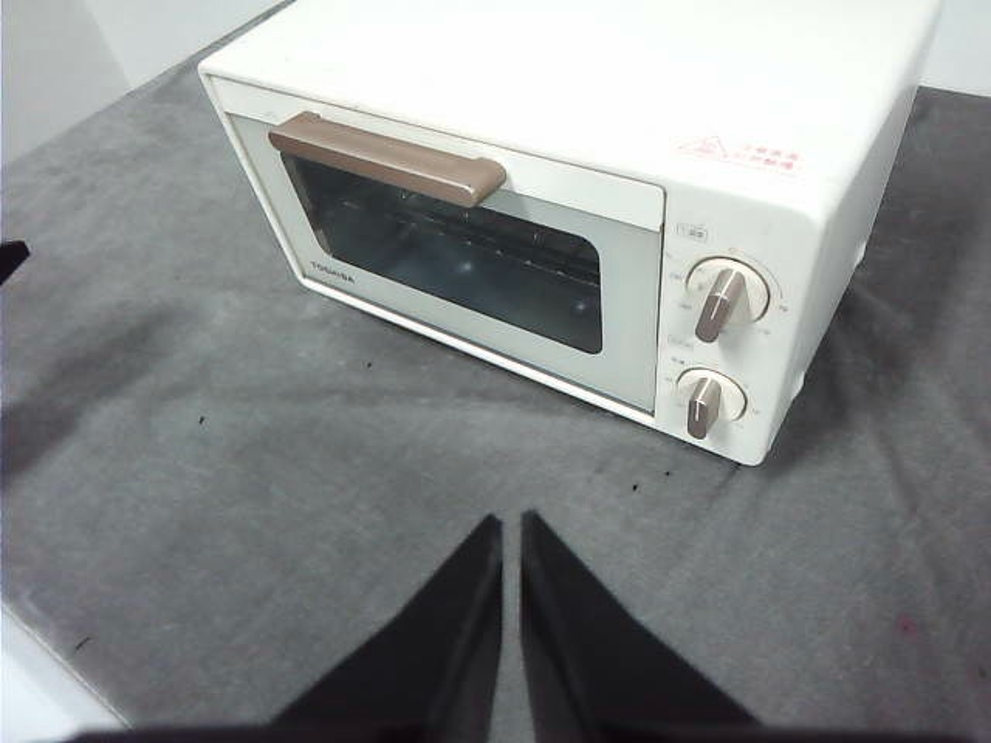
**Question:** Looking at the picture, what's the actual width of the handle near x=456, y=178, in centimetres?
**Answer:** 2.3 cm

